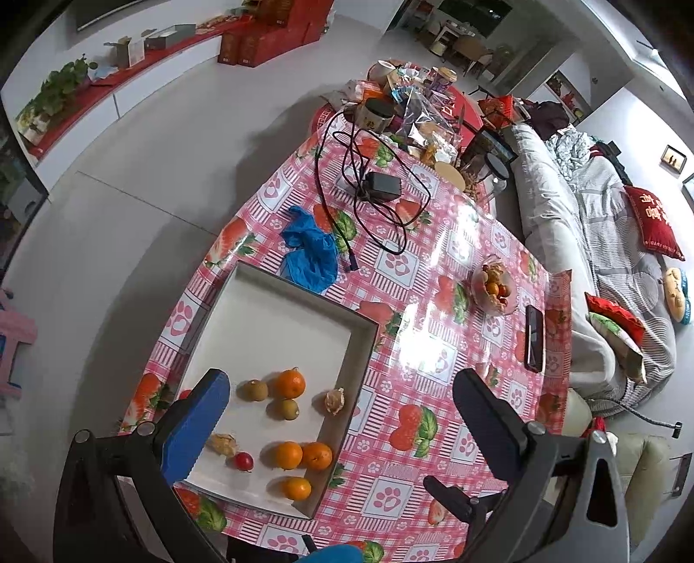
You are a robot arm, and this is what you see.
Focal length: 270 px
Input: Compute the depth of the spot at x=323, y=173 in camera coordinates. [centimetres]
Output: 45.3 cm
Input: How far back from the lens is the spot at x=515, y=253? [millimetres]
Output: 592 mm
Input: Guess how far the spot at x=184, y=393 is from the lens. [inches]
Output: 10.4 in
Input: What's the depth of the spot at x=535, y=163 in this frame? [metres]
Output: 1.392 m
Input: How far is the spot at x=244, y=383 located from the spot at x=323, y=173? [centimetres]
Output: 37.6 cm
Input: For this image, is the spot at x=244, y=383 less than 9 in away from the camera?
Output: nope
